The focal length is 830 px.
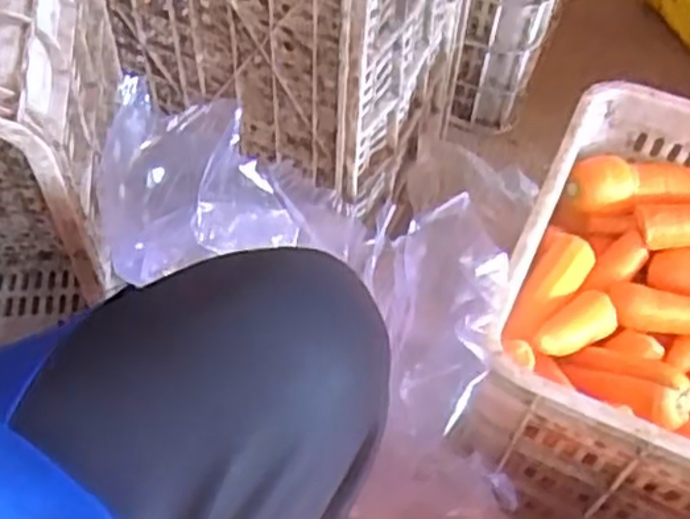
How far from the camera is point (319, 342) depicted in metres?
0.403

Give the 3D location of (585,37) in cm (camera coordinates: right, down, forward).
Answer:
(35.2, -33.0, 126.6)

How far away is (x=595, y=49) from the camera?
4.104ft

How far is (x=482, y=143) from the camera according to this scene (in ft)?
3.789

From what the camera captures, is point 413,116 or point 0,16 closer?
point 0,16

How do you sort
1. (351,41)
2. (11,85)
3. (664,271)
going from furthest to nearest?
1. (664,271)
2. (351,41)
3. (11,85)

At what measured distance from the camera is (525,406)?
66.8cm

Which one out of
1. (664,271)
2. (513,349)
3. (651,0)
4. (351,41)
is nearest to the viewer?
(351,41)

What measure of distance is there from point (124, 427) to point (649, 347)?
0.547 meters

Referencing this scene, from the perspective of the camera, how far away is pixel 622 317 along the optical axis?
797mm

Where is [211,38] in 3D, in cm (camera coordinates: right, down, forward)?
(-11.7, -19.3, 71.2)

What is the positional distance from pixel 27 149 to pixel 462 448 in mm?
464

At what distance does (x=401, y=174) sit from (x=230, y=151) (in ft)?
1.141

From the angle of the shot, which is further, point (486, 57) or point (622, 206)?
point (486, 57)

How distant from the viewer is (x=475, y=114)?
1.124 metres

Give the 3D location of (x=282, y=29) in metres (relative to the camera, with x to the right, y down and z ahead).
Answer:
(-0.051, -0.187, 0.667)

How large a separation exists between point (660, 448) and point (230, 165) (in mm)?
373

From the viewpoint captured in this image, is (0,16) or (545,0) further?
(545,0)

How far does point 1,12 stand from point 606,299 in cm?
56.2

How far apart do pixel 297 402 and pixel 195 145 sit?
0.964 feet

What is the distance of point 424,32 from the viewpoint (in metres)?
0.777

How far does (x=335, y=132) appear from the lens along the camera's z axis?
2.429 feet

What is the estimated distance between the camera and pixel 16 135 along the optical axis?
472mm
